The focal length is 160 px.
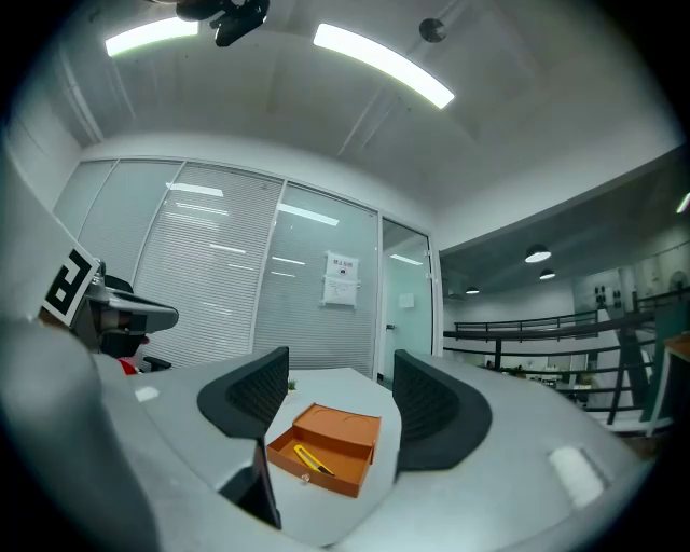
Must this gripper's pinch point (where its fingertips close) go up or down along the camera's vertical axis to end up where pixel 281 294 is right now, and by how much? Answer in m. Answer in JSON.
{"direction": "down", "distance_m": 0.125}

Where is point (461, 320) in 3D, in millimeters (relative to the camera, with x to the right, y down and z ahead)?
(4240, 1711, 4874)

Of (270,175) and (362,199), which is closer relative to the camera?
(270,175)

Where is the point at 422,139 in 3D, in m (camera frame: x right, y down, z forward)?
(1.128, -1.858, 1.778)

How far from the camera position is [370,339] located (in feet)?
4.711

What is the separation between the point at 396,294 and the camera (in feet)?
7.305

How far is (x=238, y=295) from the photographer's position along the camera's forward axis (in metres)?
1.098

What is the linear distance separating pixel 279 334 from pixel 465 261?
5.173m

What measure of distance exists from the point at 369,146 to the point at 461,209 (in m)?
1.547

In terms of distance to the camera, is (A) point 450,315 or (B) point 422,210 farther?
(A) point 450,315

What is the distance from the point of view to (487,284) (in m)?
4.218

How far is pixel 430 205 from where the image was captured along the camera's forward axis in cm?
231.4

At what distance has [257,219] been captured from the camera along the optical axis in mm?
1267

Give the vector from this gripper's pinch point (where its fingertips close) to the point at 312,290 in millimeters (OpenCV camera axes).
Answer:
(-236, 99, 1226)

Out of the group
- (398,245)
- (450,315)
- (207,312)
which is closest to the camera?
(207,312)

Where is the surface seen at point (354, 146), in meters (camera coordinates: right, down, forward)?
(0.168, -1.667, 1.843)

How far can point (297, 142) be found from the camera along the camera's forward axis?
1583 mm

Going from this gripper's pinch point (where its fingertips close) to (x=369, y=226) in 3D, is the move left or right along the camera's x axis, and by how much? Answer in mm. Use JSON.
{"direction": "right", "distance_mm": 306}

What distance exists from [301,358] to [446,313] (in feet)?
18.817

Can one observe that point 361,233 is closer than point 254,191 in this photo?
No

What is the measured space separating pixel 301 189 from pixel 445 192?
2131mm

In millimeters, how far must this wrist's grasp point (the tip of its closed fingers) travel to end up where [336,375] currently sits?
1031

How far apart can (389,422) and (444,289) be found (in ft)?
16.808

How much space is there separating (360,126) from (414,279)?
6.868ft

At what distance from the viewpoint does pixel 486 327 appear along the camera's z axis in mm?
4192

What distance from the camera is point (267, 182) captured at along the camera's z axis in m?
1.370

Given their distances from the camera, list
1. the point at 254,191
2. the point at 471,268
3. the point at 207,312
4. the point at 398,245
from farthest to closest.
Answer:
the point at 471,268 → the point at 398,245 → the point at 254,191 → the point at 207,312
